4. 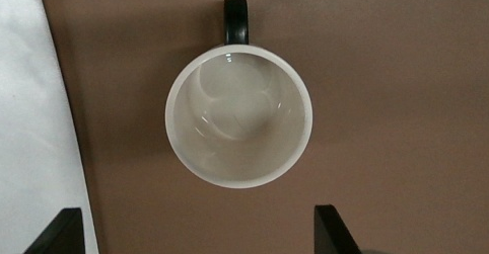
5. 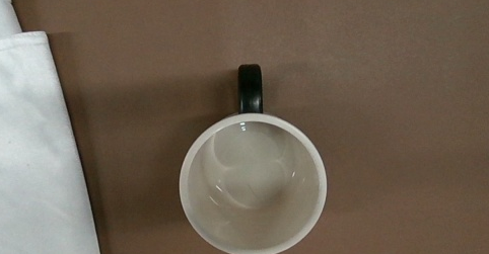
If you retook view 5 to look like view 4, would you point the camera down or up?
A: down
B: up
A

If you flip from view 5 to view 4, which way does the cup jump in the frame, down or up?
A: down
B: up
B

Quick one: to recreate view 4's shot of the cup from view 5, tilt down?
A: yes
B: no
A

